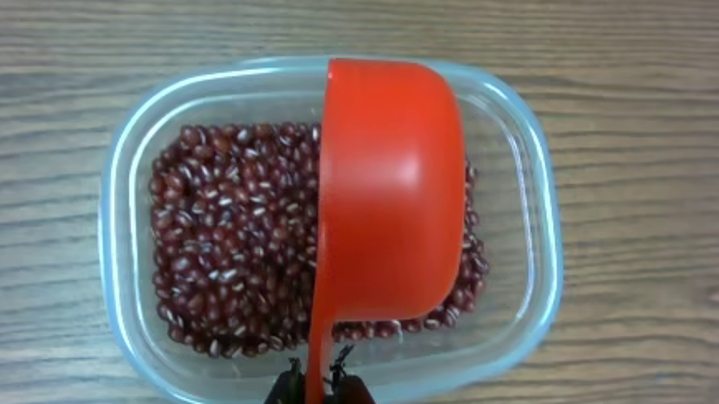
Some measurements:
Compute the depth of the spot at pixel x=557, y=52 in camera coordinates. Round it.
30 centimeters
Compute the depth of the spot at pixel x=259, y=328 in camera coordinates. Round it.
21 centimeters
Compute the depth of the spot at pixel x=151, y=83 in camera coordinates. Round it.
24 centimeters
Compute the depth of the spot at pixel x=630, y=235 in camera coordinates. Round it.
29 centimeters
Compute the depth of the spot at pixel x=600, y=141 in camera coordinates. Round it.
30 centimeters
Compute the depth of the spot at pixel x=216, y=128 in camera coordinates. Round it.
21 centimeters
